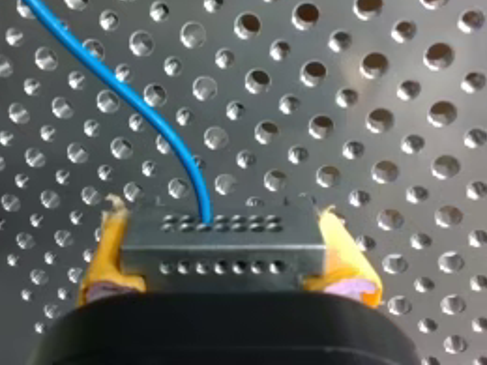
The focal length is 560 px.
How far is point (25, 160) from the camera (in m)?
0.240
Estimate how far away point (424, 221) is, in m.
0.211
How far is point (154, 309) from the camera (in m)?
0.083
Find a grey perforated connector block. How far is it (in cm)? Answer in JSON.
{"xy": [250, 253], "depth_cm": 11.1}
